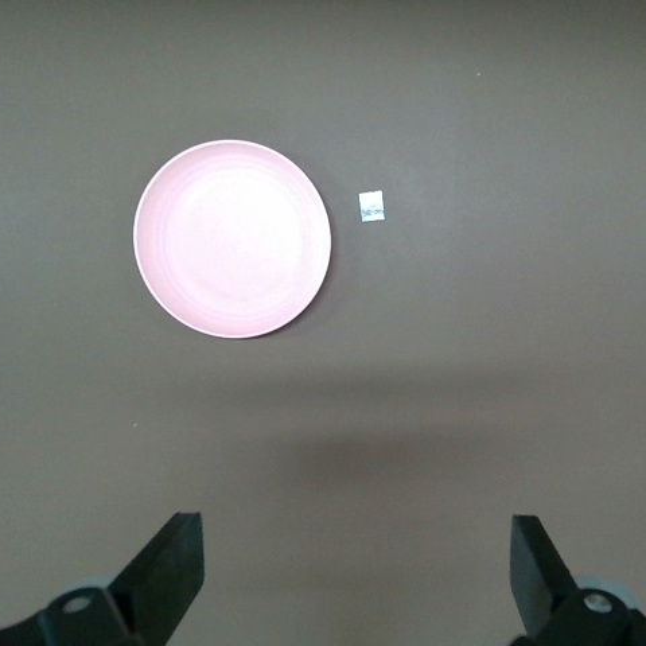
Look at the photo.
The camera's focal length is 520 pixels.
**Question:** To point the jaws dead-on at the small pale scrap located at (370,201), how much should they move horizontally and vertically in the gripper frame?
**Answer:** In gripper coordinates, pointing the fingers straight at the small pale scrap located at (370,201) calls for a shift of 1.3 centimeters left and 16.2 centimeters up.

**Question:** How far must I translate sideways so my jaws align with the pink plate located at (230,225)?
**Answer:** The left-right offset of the pink plate located at (230,225) with respect to the end effector is 15.8 centimeters left.

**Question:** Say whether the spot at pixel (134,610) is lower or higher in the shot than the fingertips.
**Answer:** The spot at pixel (134,610) is lower in the shot.

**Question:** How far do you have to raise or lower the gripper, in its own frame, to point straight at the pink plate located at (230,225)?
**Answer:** In the gripper's own frame, the vertical correction needed to align with the pink plate located at (230,225) is 13.6 centimeters up.

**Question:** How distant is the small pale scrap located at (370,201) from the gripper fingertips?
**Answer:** The straight-line distance between the gripper tips and the small pale scrap located at (370,201) is 43.1 centimeters.

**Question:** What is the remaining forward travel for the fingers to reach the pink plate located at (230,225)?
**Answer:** The axial distance from the jaws to the pink plate located at (230,225) is 38.9 centimeters.

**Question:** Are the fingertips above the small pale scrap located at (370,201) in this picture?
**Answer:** No.

